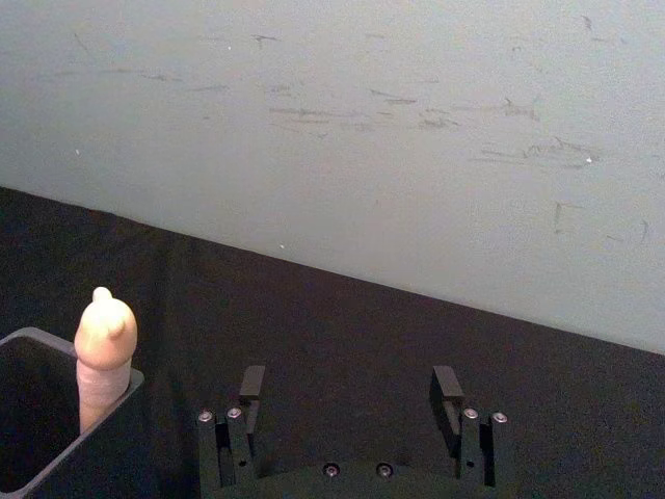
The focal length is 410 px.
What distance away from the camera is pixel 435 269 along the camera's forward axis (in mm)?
396

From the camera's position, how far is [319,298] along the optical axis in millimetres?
390

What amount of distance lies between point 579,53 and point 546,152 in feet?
0.229

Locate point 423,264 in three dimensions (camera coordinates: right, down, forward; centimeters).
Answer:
(9.1, 1.4, 39.9)

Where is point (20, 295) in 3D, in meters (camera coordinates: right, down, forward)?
(-0.287, 0.043, 0.375)

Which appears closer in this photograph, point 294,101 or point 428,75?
point 428,75

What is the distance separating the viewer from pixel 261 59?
36.7 cm

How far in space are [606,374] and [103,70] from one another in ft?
1.835

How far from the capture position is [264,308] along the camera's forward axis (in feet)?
1.232

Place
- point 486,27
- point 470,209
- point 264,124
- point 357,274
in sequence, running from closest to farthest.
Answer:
point 486,27 → point 470,209 → point 264,124 → point 357,274

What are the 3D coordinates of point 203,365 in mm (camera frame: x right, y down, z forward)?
(-98, 89, 316)

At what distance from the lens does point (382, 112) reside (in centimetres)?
34.8

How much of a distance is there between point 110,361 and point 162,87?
14.45 inches

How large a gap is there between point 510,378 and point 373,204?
0.190 meters

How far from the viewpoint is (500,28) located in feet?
0.950

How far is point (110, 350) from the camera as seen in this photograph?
0.423 ft

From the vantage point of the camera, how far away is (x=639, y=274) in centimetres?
33.0

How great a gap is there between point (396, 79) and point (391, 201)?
0.347 feet

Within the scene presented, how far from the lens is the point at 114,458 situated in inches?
5.38

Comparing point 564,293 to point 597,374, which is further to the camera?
point 564,293

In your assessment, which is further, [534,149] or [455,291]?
[455,291]

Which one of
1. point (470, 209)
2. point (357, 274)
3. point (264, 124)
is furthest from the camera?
point (357, 274)

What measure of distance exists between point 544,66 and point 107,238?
464mm
